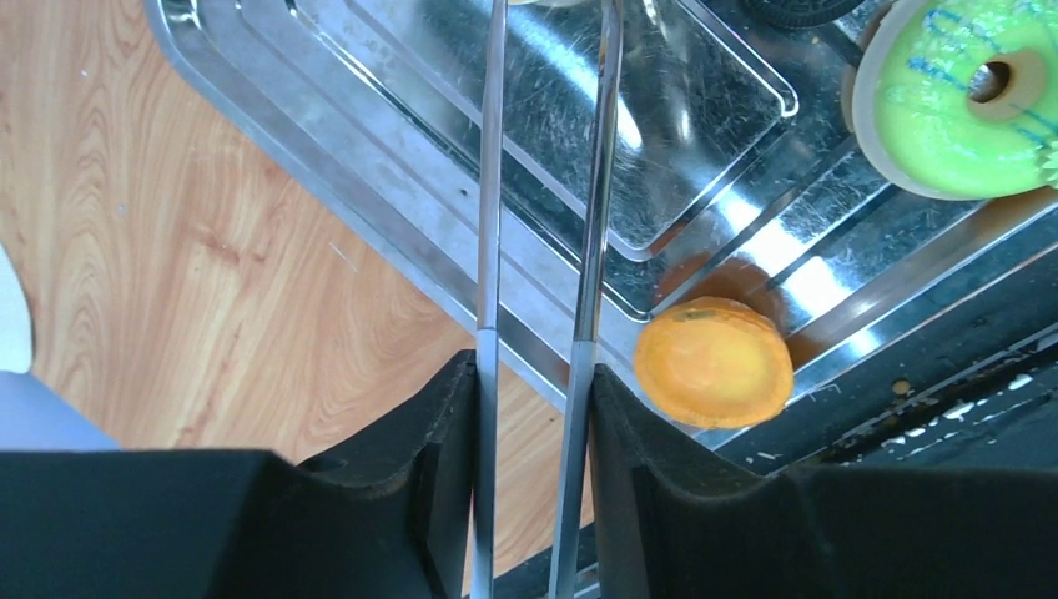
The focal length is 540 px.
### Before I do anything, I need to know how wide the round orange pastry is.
Approximately 2.4 inches

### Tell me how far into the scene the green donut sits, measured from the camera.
Approximately 5.9 inches

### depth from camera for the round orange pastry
Approximately 8.6 inches

